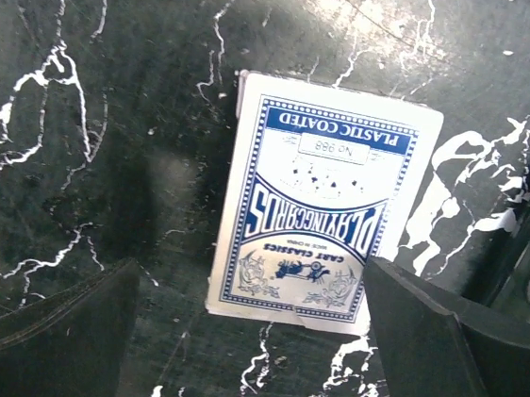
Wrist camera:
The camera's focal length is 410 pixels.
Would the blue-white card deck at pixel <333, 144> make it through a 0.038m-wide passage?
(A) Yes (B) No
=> (B)
